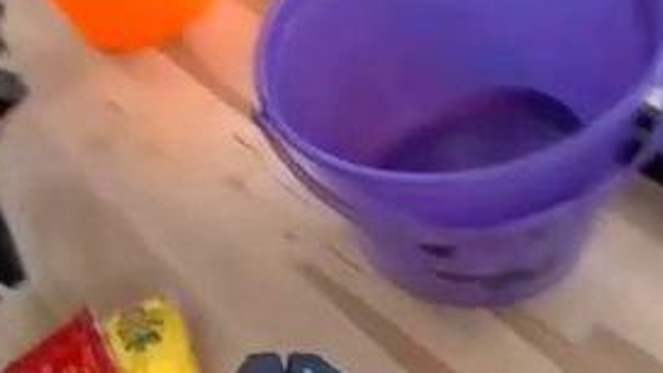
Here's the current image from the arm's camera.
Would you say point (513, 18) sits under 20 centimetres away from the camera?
no
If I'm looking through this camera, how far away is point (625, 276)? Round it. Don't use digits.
thirty-five centimetres
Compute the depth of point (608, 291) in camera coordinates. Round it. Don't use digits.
thirty-five centimetres
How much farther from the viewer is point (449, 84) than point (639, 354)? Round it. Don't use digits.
five centimetres
